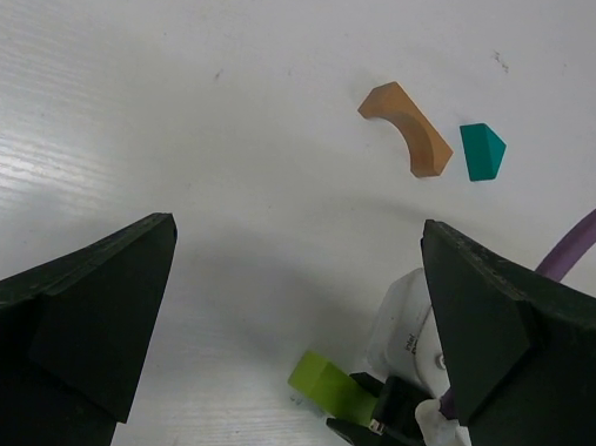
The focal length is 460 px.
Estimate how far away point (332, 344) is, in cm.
31.3
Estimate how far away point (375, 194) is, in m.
0.340
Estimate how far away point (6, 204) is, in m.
0.220
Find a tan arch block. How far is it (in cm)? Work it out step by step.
Position in the image: (407, 129)
Endpoints: (371, 90), (443, 171)
Size in the image = √((443 − 371)² + (171 − 90)²) = 108 px
Actual size ≈ 8.0 cm
Distance = focal length × actual size / size in the image = 460 × 8.0 / 108 = 34.1 cm
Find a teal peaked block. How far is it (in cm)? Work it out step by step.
Position in the image: (482, 151)
Endpoints: (480, 123), (490, 179)
Size in the image = √((490 − 480)² + (179 − 123)²) = 57 px
Actual size ≈ 4.7 cm
Distance = focal length × actual size / size in the image = 460 × 4.7 / 57 = 37.9 cm
